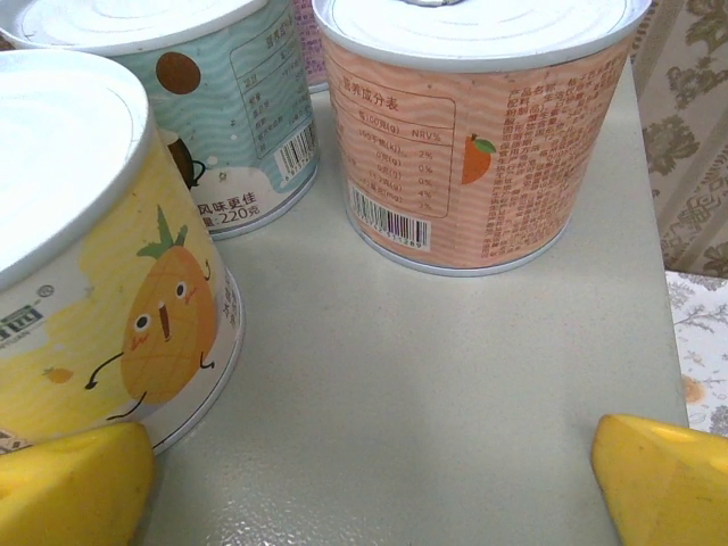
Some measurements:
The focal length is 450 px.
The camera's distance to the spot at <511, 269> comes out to 12.7 centimetres.
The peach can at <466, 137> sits 9.1 centimetres from the camera.
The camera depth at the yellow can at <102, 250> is 6.7 centimetres.
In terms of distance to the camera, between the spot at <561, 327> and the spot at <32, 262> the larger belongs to the spot at <561, 327>.
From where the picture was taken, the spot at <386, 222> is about 12.2 centimetres away.
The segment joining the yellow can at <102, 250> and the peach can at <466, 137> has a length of 6.9 centimetres.
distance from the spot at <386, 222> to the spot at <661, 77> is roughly 41.2 centimetres
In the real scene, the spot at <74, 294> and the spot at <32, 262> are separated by 0.8 centimetres, point to point.
